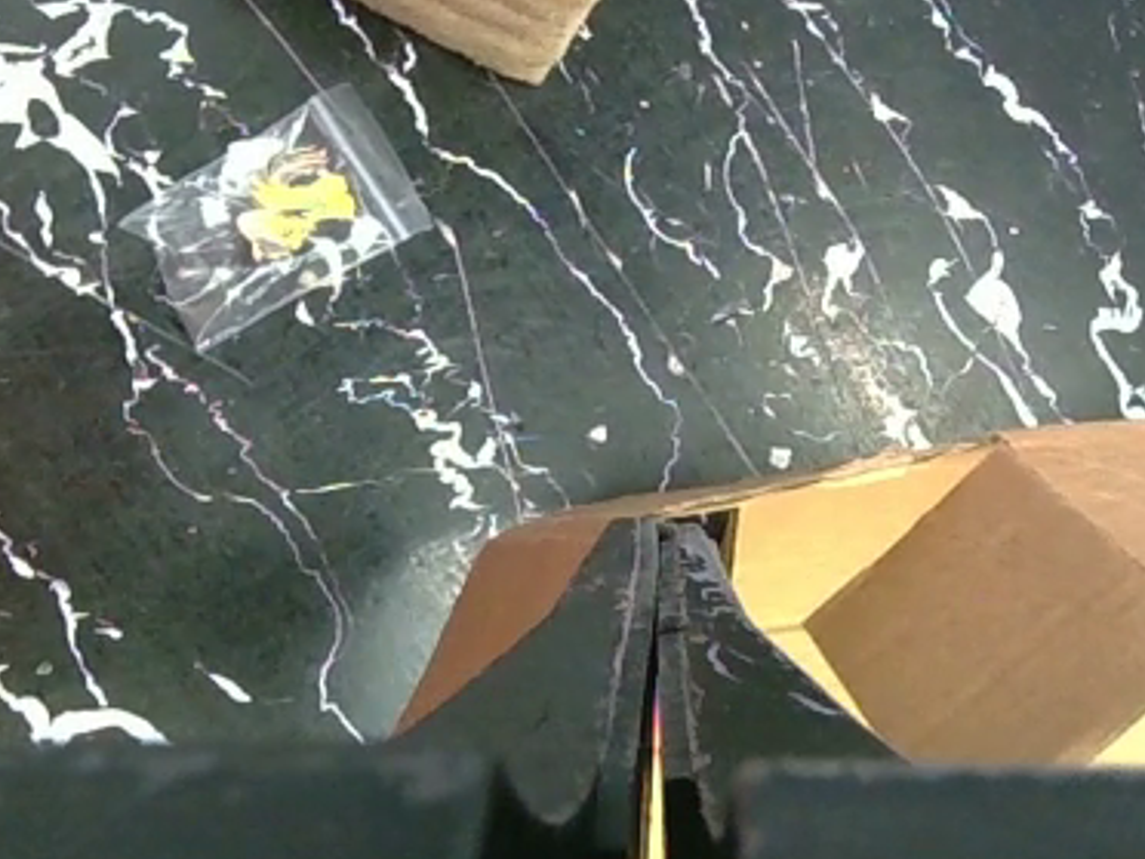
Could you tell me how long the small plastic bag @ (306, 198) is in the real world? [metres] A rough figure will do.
0.06

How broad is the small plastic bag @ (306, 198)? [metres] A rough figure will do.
0.04

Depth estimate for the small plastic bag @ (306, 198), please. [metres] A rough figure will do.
0.27

